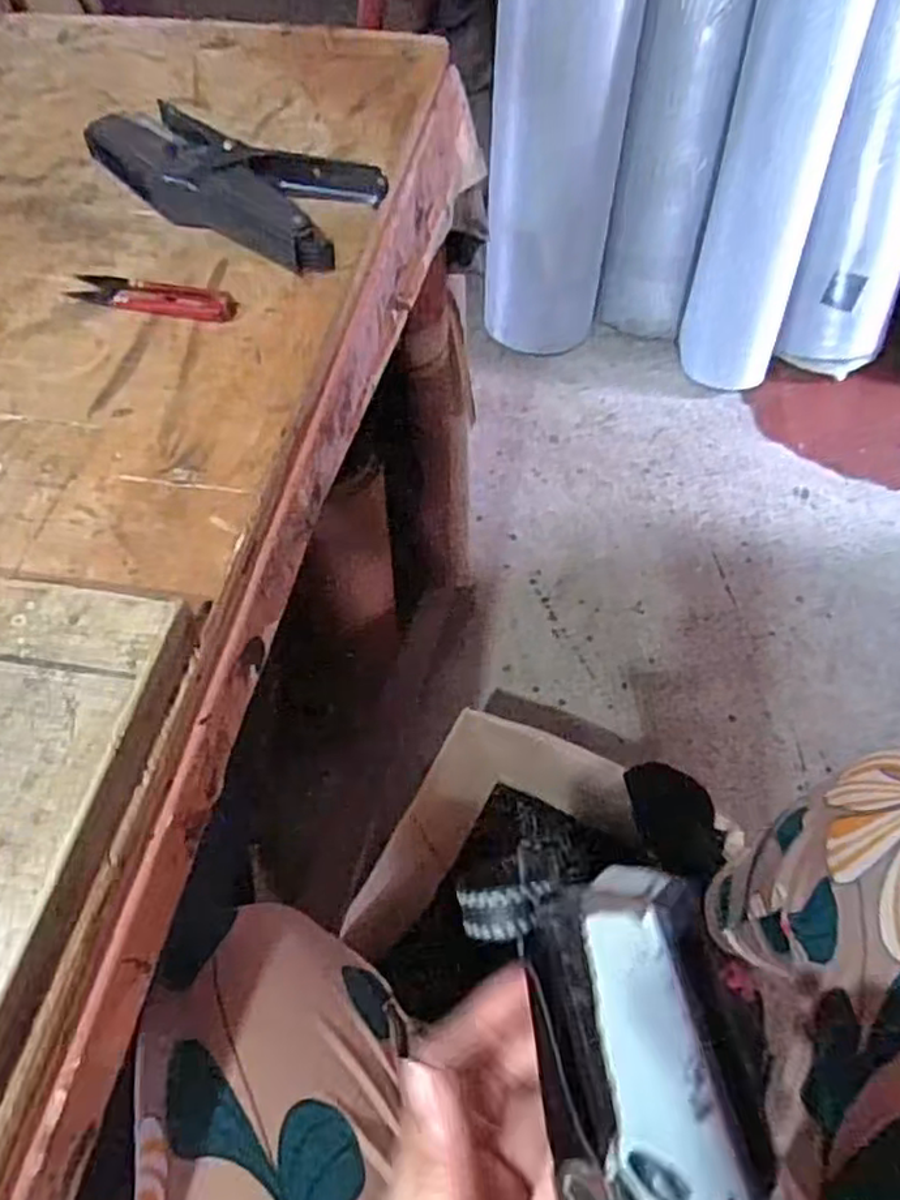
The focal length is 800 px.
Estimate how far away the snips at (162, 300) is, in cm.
44.4
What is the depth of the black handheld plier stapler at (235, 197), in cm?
48.7
